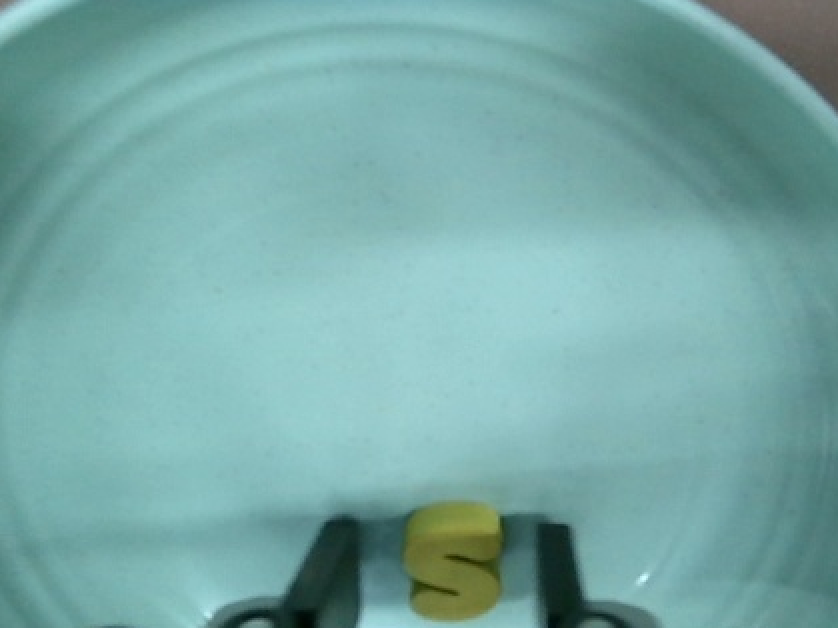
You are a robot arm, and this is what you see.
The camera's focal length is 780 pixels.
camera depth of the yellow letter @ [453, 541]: 0.150 metres
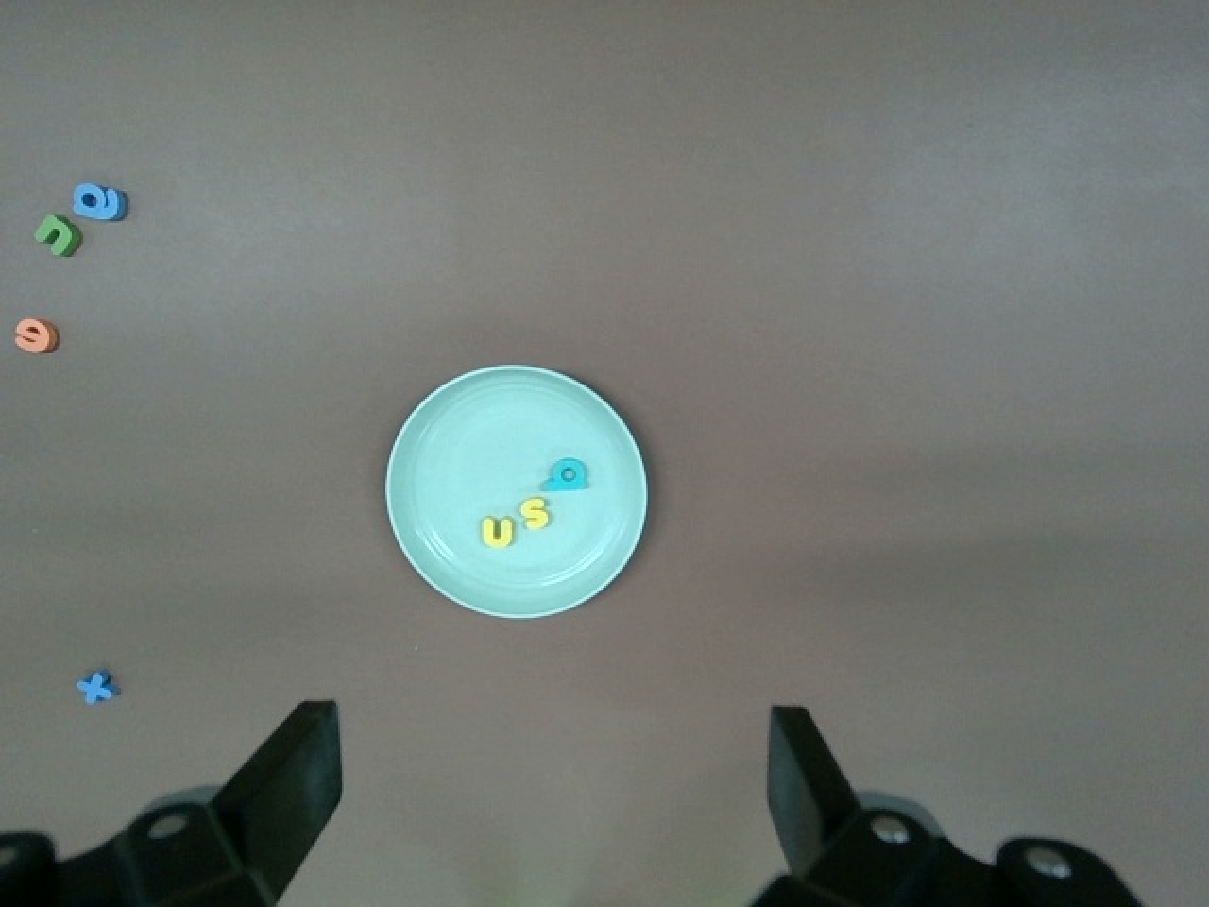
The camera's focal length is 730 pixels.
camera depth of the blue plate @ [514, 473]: 0.574 metres
